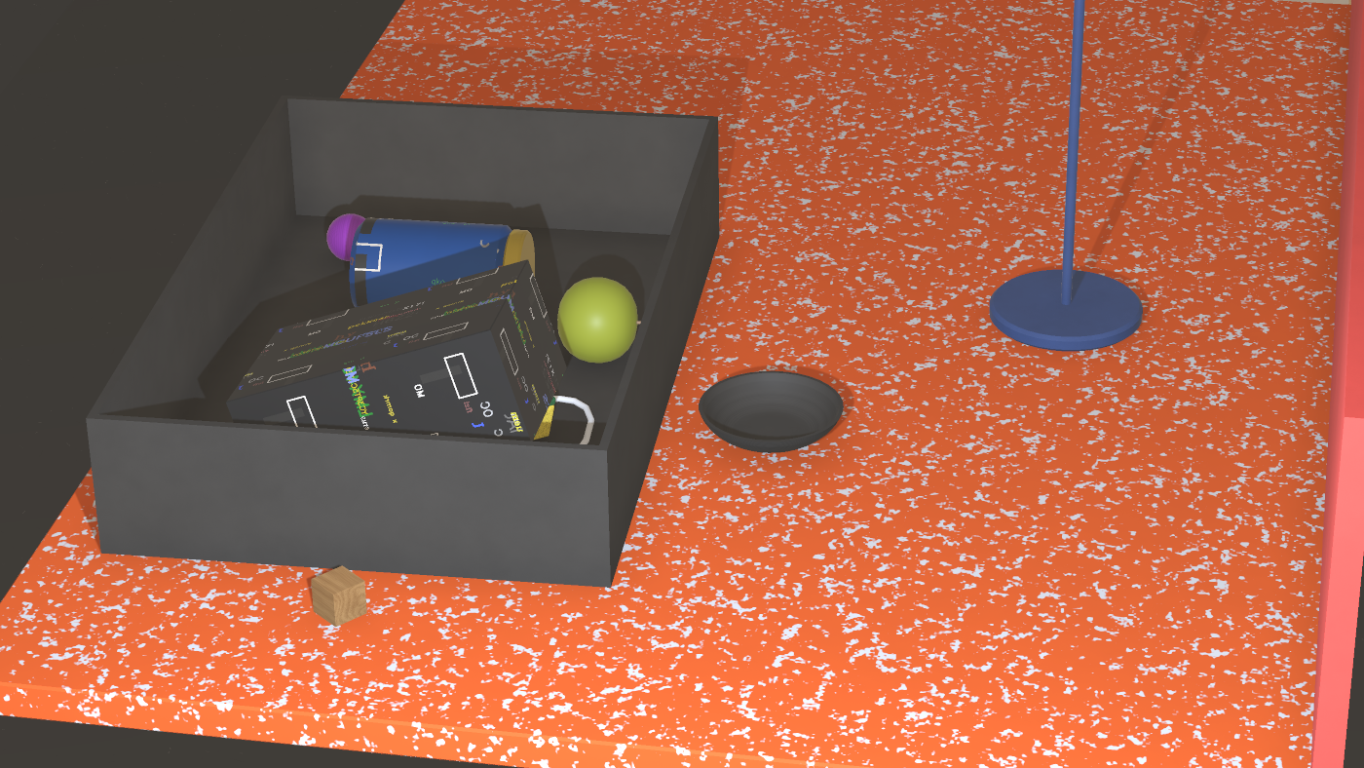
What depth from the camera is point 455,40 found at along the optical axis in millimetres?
3532

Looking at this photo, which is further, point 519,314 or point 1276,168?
point 1276,168

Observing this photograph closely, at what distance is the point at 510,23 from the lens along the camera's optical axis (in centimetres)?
356.8

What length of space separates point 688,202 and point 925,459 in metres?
0.322

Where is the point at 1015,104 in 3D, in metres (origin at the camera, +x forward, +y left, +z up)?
(3.373, -0.327, 0.274)

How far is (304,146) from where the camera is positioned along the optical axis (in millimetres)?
3138

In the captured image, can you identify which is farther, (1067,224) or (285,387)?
(1067,224)

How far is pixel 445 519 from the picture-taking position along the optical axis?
8.536ft

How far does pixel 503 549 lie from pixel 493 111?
2.007 ft

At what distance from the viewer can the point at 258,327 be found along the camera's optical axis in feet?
9.775

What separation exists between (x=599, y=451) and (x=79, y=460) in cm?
189.7

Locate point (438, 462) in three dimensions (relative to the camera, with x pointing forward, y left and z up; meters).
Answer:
(2.578, 0.182, -0.059)

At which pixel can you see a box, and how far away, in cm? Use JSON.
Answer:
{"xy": [415, 364], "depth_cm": 260.1}

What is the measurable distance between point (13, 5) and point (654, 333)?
3.111 meters

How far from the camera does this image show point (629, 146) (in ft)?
10.137

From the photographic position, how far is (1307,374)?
9.468ft

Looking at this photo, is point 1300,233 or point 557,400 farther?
point 1300,233

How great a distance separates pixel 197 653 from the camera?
2538mm
